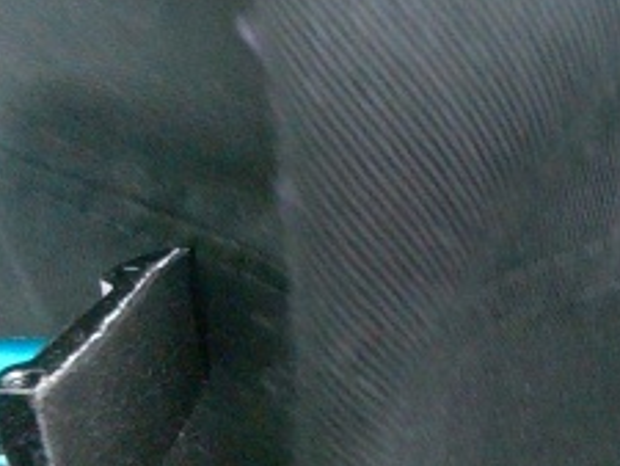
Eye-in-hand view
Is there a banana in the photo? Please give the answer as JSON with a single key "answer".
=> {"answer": "no"}
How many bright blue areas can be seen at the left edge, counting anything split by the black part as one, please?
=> Just one.
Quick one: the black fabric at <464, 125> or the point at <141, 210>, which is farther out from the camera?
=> point at <141, 210>
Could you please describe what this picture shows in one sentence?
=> A close-up, blurry view of dark fabric, part of it finely ribbed, with a black angular gripper part and a bit of bright blue at the lower left.
